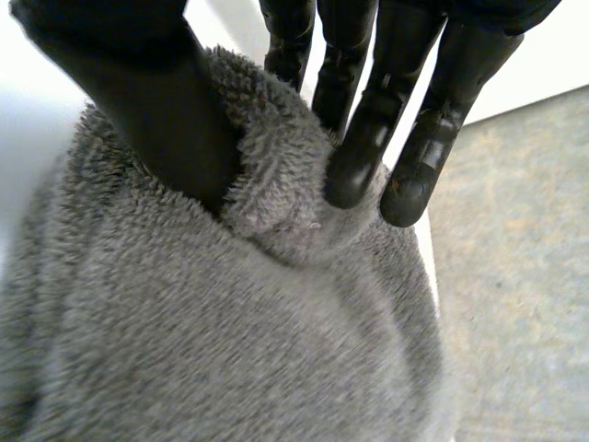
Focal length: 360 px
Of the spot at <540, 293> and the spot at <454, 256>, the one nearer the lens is the spot at <540, 293>.
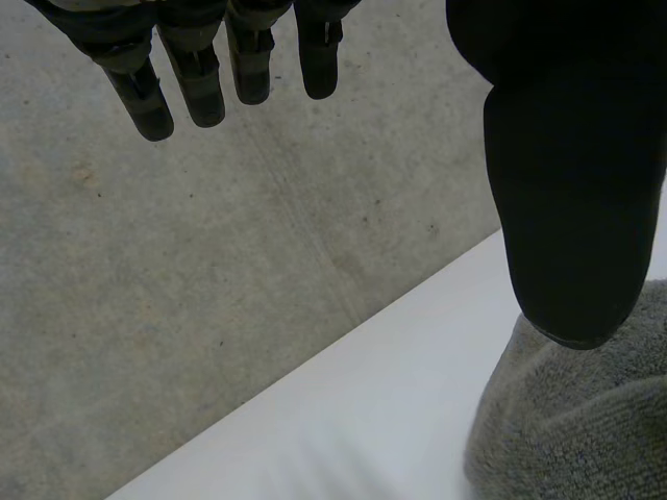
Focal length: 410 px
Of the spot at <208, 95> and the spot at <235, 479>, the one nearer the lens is the spot at <208, 95>.
